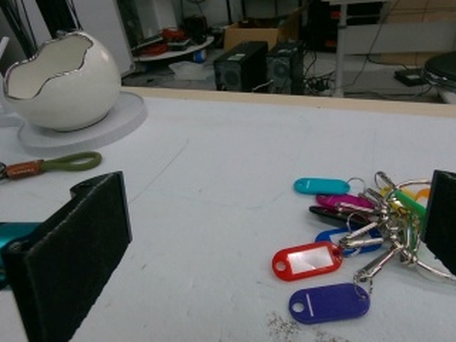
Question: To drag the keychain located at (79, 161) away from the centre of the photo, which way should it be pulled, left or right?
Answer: Left.

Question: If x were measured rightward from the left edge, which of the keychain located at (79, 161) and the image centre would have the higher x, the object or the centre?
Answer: The centre.

